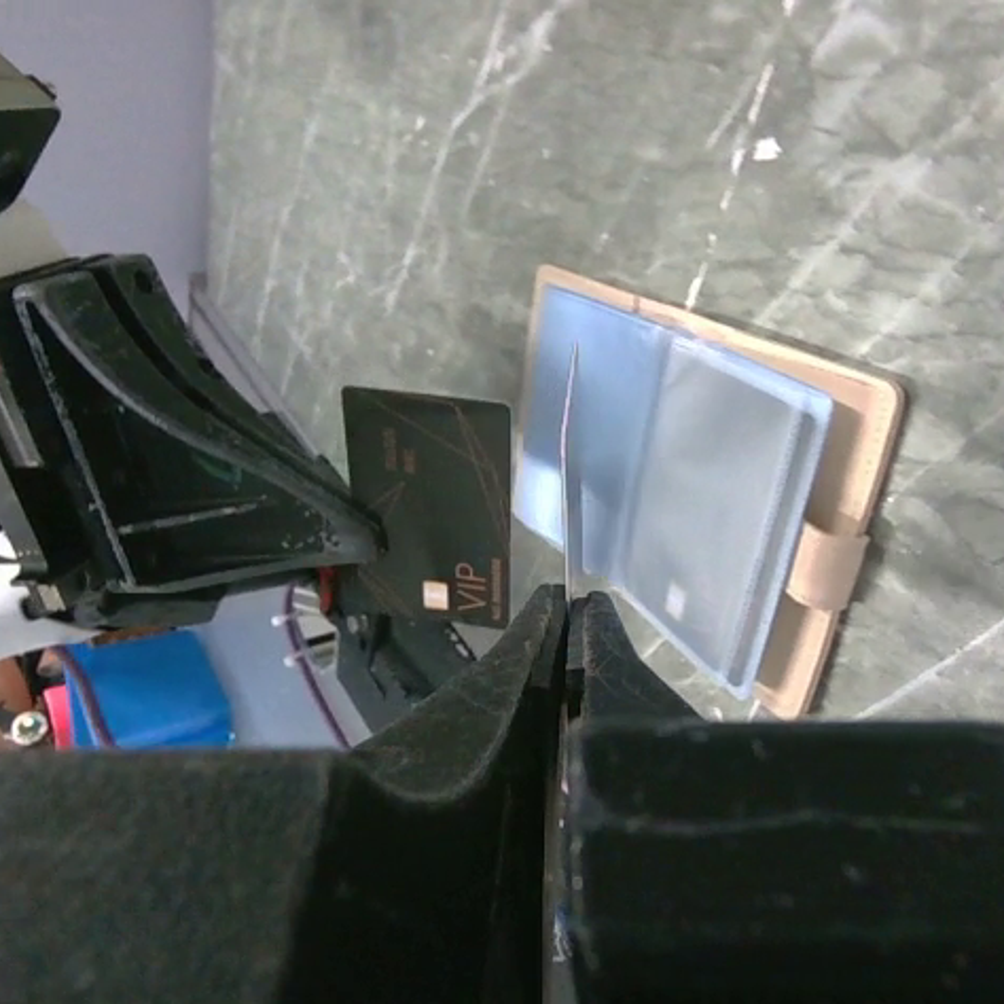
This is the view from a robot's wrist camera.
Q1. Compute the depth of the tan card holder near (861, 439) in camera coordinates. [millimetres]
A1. 218 millimetres, roughly.

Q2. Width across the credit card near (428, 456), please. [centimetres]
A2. It's about 4.8 centimetres across.

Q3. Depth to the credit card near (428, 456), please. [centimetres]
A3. Its depth is about 26.0 centimetres.

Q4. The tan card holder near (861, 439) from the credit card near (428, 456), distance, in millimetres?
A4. The distance is about 129 millimetres.

